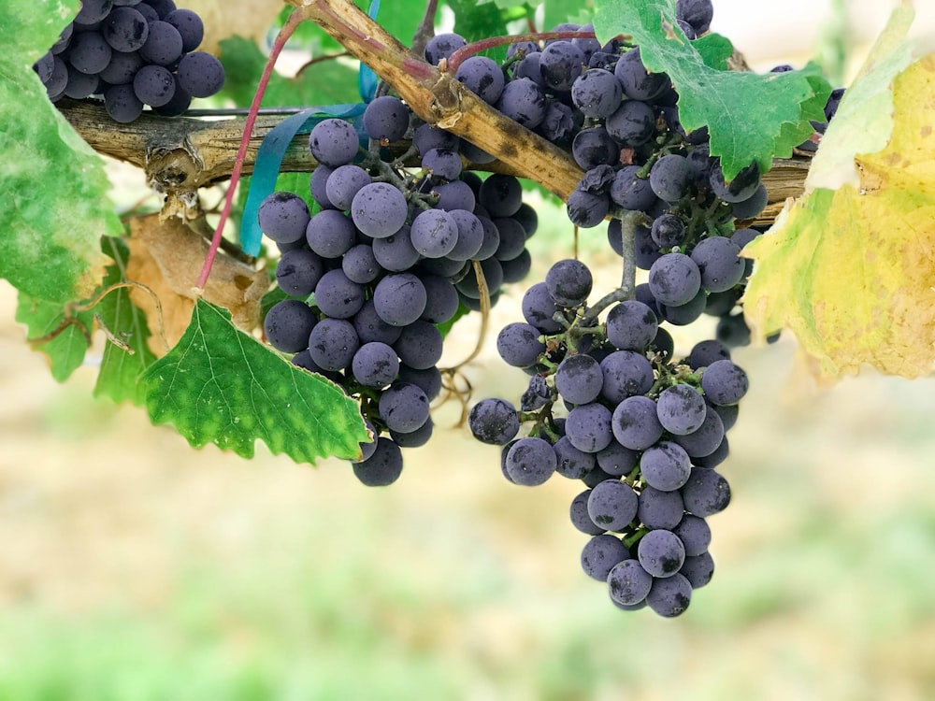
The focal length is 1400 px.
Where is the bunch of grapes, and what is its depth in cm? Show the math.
Location: (388, 266)
Endpoints: (360, 479), (410, 112)
Apparent size = √((410 - 360)² + (479 - 112)²) = 370 px
True size ≈ 10.4 cm
Depth = focal length · true size / apparent size = 1400 · 10.4 / 370 = 39.4 cm
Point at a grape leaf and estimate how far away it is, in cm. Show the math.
Location: (247, 395)
Endpoints: (157, 362), (366, 438)
Apparent size = √((366 - 157)² + (438 - 362)²) = 222 px
True size ≈ 6.3 cm
Depth = focal length · true size / apparent size = 1400 · 6.3 / 222 = 39.7 cm
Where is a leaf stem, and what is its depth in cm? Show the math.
Location: (246, 142)
Endpoints: (198, 291), (294, 10)
Apparent size = √((294 - 198)² + (291 - 10)²) = 297 px
True size ≈ 8.2 cm
Depth = focal length · true size / apparent size = 1400 · 8.2 / 297 = 38.7 cm
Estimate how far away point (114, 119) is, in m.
0.415
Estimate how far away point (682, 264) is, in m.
0.372
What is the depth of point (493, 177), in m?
0.416
